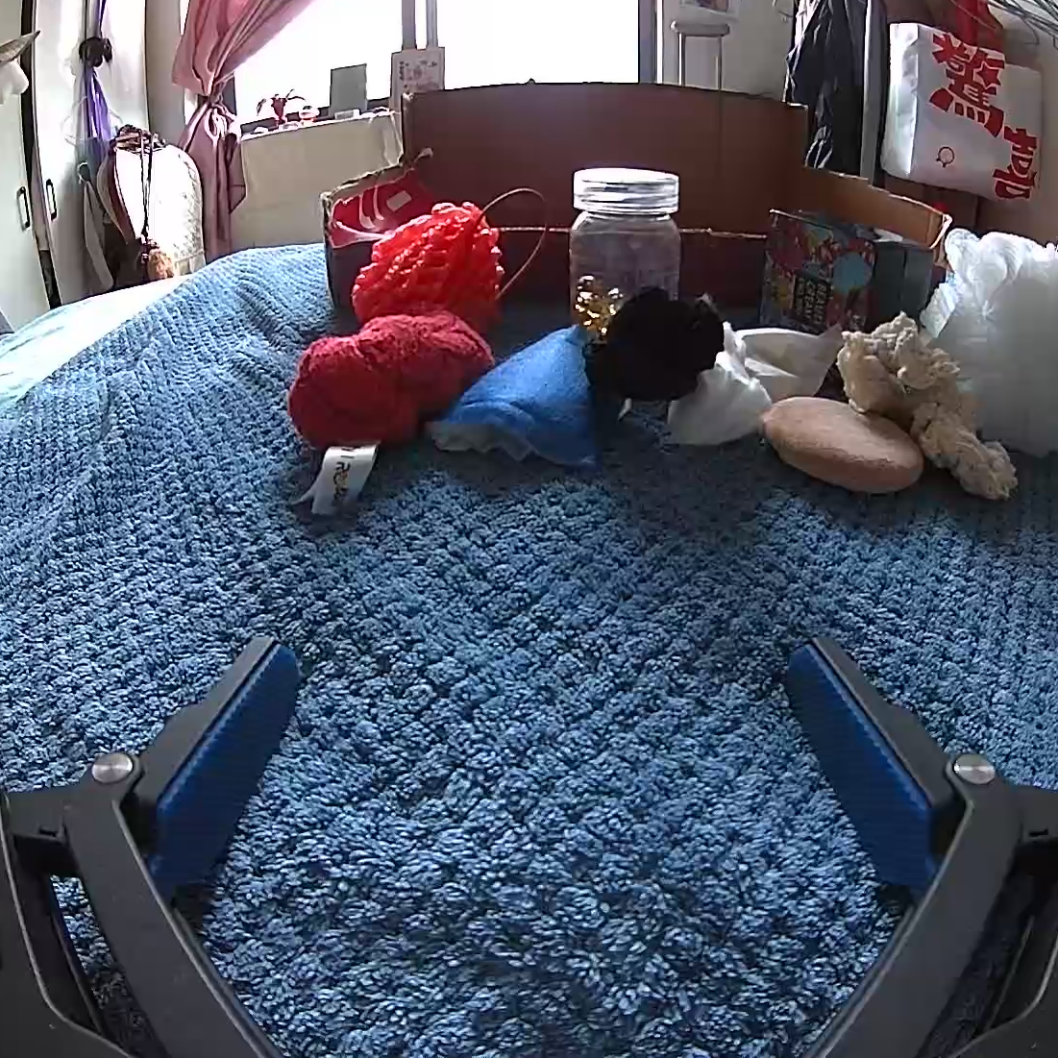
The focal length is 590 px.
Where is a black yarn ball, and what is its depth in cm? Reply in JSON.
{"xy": [661, 344], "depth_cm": 16.4}
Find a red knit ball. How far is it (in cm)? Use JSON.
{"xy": [367, 387], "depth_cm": 16.0}
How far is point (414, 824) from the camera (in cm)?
7.5
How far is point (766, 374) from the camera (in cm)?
18.8
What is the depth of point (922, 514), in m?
0.137
